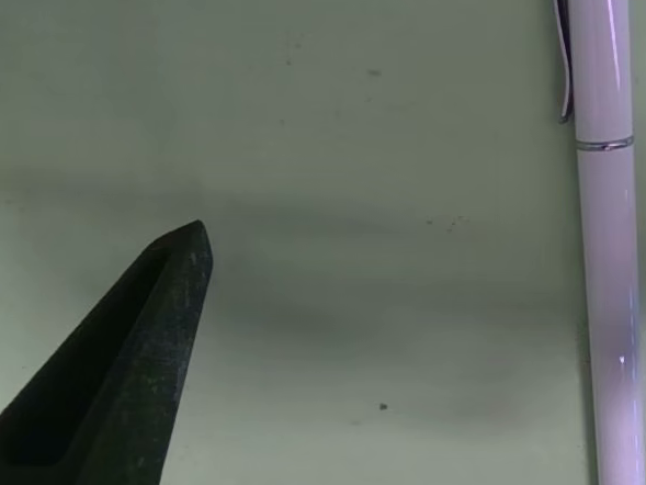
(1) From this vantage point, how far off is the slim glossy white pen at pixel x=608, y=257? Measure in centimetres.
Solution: About 11.6 centimetres from the camera.
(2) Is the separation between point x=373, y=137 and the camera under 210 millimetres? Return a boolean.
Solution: True
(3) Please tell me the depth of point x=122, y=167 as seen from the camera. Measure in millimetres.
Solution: 133 millimetres, roughly.
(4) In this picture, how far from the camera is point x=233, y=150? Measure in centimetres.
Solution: I'd say 12.8 centimetres.
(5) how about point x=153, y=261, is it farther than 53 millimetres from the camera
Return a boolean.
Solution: True
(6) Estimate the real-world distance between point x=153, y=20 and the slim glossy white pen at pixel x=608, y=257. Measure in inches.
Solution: About 3.4 inches apart.
